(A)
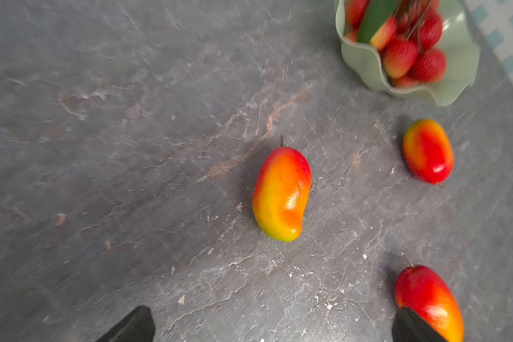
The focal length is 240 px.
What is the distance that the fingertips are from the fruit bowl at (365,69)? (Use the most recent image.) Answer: Looks like 29.5 centimeters.
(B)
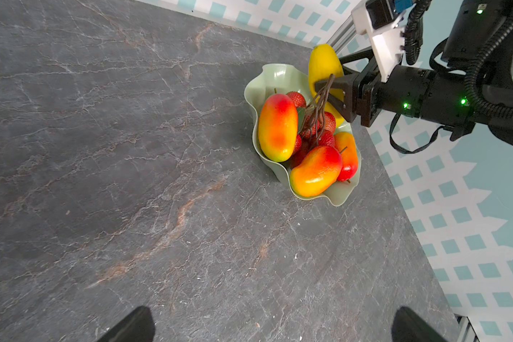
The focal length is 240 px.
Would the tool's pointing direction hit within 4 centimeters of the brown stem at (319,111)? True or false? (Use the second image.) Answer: false
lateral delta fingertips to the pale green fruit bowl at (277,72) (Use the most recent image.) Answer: 1.4 centimeters to the right, roughly.
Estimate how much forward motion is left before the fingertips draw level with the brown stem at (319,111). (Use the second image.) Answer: Estimated 27.7 centimeters.
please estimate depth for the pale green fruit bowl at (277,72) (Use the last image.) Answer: That's 38.5 centimeters.
